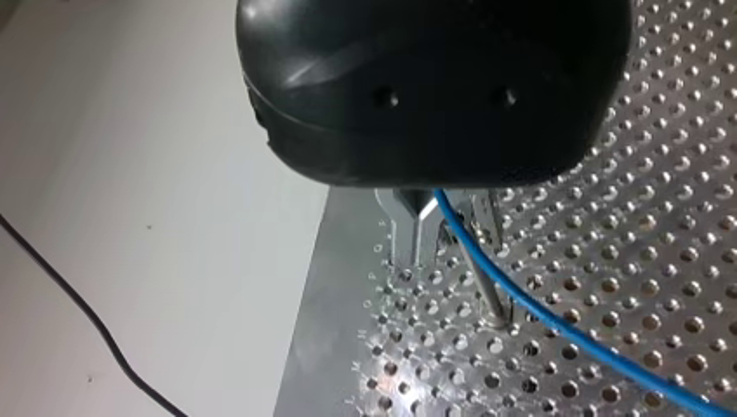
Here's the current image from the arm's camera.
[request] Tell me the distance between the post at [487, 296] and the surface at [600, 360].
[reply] about 6.7 cm
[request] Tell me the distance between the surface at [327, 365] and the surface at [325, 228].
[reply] about 10.0 cm
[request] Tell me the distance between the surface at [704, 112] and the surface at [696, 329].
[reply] about 13.8 cm
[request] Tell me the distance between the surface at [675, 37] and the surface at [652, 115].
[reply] about 6.7 cm
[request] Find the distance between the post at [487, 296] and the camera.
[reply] about 29.6 cm
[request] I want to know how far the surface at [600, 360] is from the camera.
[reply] about 28.3 cm
